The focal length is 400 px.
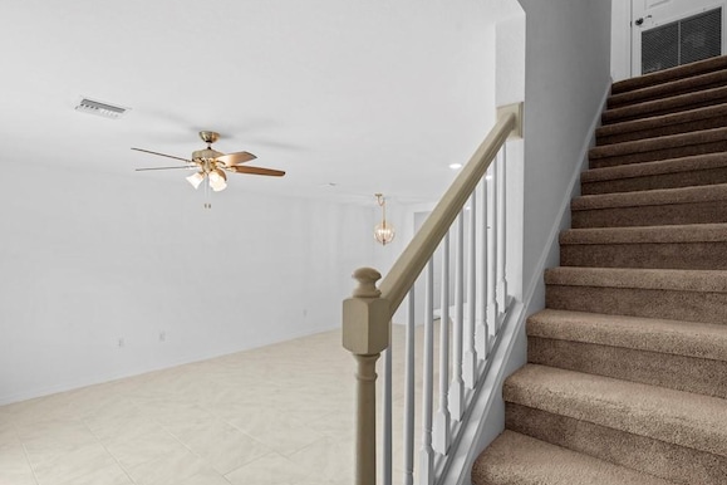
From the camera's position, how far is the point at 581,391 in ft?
4.46

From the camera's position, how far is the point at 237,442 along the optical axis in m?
3.02

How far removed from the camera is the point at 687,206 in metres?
1.97

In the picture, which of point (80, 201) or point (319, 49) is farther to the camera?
point (80, 201)

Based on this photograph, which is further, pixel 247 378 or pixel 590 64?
pixel 247 378

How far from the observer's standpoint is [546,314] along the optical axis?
175 centimetres

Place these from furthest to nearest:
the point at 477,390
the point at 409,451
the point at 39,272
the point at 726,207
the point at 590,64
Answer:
the point at 39,272, the point at 590,64, the point at 726,207, the point at 477,390, the point at 409,451

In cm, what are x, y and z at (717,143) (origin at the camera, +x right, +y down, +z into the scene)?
(196, -54, 230)

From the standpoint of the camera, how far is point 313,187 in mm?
5896

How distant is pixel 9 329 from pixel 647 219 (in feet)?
17.7

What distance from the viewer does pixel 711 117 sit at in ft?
8.13

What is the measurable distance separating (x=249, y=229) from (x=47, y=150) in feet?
9.45

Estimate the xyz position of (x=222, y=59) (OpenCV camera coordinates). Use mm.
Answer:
(-702, -908, 1994)

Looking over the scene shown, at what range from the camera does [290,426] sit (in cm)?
332

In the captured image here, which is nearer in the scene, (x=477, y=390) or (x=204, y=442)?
(x=477, y=390)

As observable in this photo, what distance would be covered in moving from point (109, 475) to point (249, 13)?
2.92 metres

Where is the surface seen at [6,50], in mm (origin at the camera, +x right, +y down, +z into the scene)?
(-1652, -886, 1826)

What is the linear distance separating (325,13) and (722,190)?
1.91m

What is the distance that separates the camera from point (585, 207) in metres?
2.22

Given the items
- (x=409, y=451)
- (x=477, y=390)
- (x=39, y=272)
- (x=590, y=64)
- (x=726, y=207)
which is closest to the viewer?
(x=409, y=451)

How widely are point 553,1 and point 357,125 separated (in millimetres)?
1435

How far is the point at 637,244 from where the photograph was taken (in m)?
1.90

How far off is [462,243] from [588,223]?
49.6 inches
